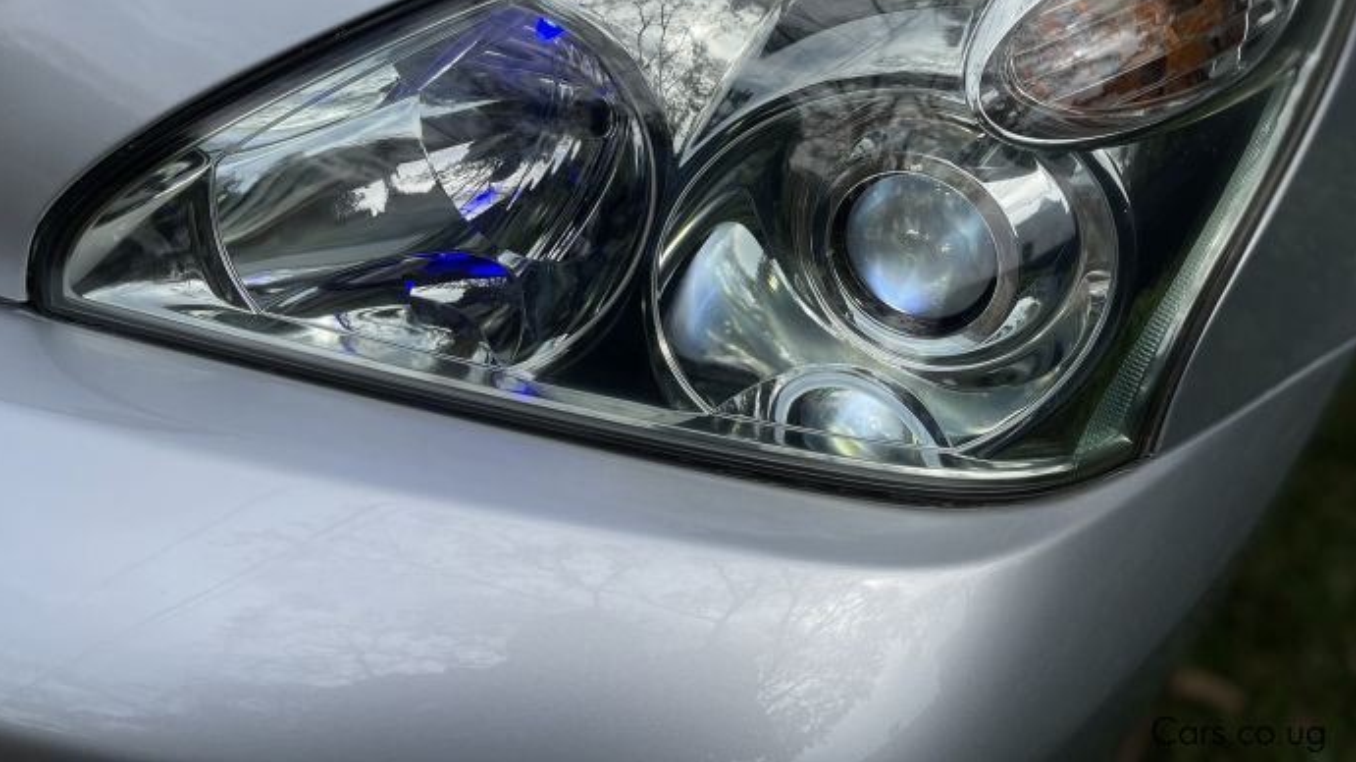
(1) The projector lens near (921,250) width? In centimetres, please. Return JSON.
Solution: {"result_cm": 6.8}
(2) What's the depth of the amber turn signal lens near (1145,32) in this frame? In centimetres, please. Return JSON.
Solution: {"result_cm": 100.6}
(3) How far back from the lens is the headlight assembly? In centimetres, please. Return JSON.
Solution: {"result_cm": 102.1}
